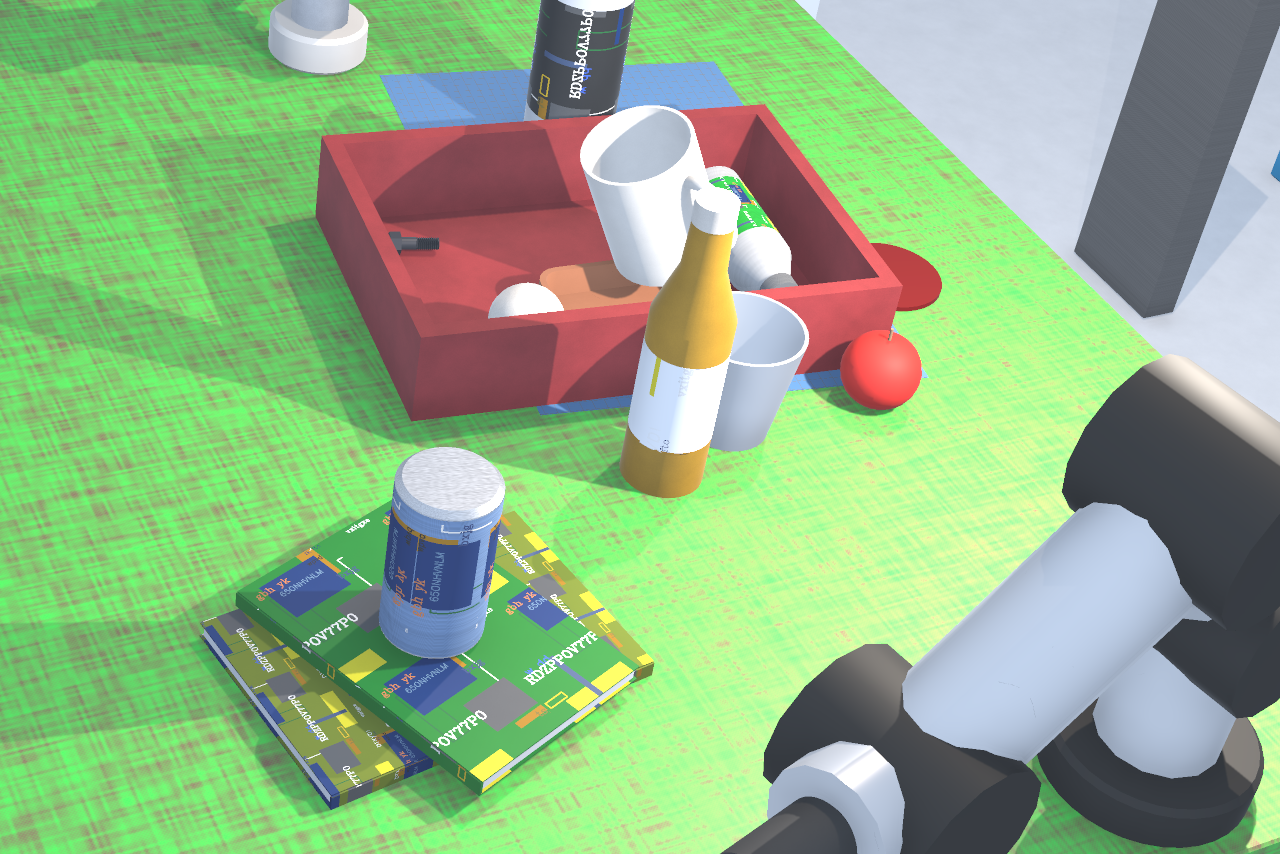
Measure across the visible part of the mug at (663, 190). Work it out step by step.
Physical size ≈ 8.8 cm
Edges: (598, 213), (707, 176)
Size in the image = √((707 − 598)² + (213 − 176)²) = 115 px
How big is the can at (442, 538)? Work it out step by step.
Physical size ≈ 13.2 cm
Edges: (428, 657), (454, 448)
Size in the image = √((454 − 428)² + (657 − 448)²) = 211 px
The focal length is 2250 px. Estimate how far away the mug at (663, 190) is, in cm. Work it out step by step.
Distance = focal length × physical size ÷ size in the image = 2250 × 8.8 ÷ 115 = 172.2 cm
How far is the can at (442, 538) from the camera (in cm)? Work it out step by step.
Distance = focal length × physical size ÷ size in the image = 2250 × 13.2 ÷ 211 = 140.8 cm
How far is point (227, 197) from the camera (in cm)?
178.2
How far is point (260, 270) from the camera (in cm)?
171.4
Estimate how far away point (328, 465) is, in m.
1.55
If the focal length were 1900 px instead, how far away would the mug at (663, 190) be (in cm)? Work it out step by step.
Distance = focal length × physical size ÷ size in the image = 1900 × 8.8 ÷ 115 = 145.4 cm
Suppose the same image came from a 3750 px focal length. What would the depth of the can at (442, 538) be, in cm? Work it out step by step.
Distance = focal length × physical size ÷ size in the image = 3750 × 13.2 ÷ 211 = 234.6 cm
